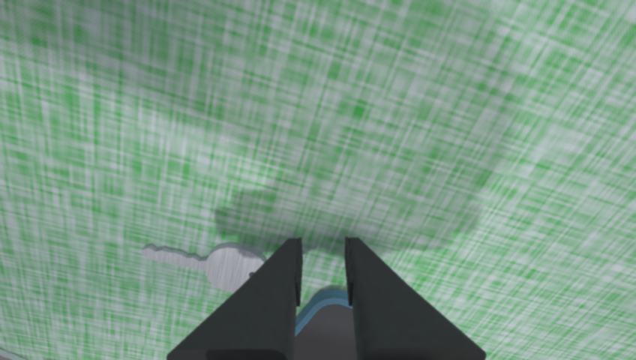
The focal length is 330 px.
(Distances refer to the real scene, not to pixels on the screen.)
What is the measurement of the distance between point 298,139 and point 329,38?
0.113 ft

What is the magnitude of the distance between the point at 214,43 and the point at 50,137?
0.070m

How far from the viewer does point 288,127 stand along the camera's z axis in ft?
0.370

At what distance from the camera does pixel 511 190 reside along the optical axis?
124 millimetres

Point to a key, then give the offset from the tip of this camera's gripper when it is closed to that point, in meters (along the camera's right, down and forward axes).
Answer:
(218, 264), offset (-0.045, 0.008, 0.004)

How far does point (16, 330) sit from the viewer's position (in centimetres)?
16.5

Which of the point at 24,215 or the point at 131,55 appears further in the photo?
the point at 24,215

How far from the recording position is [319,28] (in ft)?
0.321

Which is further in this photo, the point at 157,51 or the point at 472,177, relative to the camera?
the point at 472,177

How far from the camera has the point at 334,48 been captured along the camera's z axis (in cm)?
10.1

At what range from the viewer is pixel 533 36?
0.099m

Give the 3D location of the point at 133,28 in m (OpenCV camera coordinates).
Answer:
(-0.056, -0.046, 0.098)

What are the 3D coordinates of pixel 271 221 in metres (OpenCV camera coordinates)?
(-0.019, 0.017, 0.132)

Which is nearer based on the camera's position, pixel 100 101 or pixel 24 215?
pixel 100 101

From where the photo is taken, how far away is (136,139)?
0.115 m

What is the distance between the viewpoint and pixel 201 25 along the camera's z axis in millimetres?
98

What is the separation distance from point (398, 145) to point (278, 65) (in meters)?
0.049

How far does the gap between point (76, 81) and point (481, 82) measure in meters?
0.131
